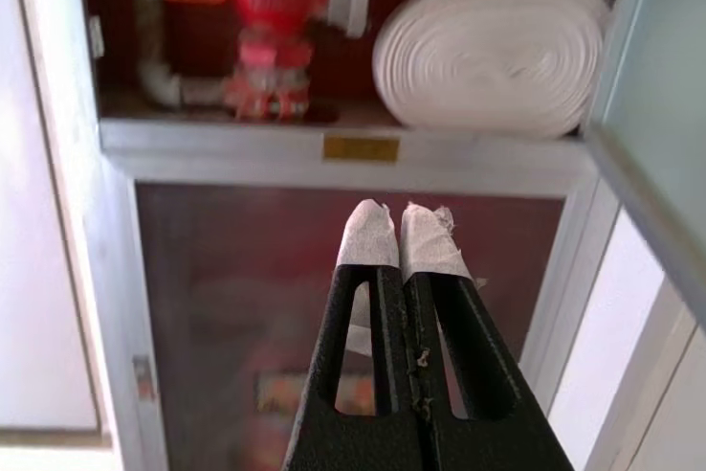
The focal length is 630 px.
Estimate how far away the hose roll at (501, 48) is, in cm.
74.6
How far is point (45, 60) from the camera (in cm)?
90.6
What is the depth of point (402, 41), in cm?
73.7
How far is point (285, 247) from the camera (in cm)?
83.7
